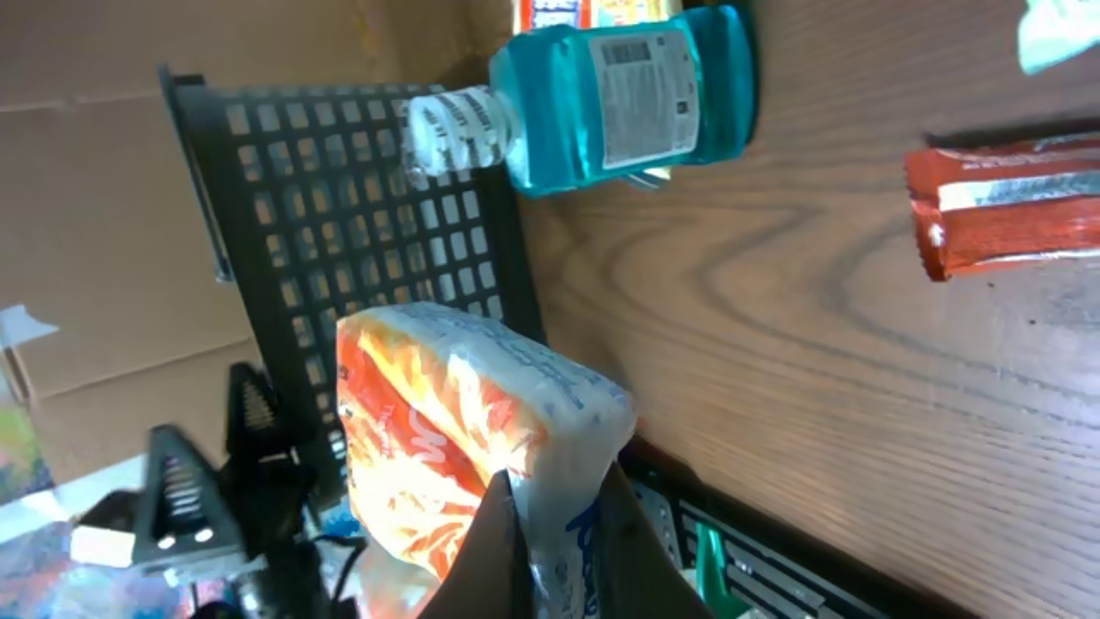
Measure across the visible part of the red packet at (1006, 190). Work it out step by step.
Physical span: about 4.1 cm
Edges: (1002, 147), (1013, 265)
Span in pixels = sqrt((1013 - 1002)^2 + (265 - 147)^2) = 119 px
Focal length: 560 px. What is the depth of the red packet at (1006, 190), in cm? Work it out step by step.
Distance from the camera = focal length * physical span / span in pixels = 560 * 4.1 / 119 = 19.3 cm
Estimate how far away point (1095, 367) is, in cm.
19.3
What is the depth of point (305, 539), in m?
0.397
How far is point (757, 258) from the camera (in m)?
0.315
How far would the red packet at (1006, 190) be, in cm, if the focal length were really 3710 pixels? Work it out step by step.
Distance from the camera = focal length * physical span / span in pixels = 3710 * 4.1 / 119 = 127.8 cm
